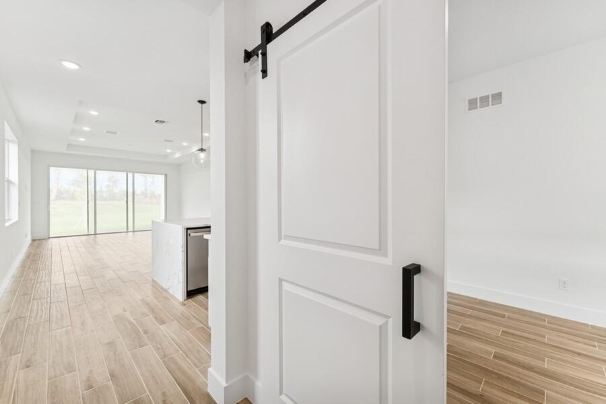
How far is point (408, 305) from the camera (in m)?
0.725
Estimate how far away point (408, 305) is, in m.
0.725
